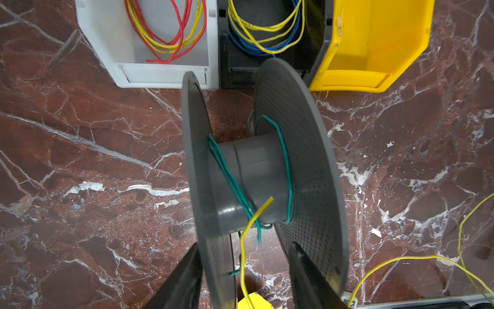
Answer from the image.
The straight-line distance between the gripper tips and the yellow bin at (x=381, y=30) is 13.1in.
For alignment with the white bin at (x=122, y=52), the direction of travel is left.
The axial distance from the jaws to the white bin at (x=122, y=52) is 6.8in.
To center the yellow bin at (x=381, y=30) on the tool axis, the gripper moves 7.9in to the right and 4.9in up.
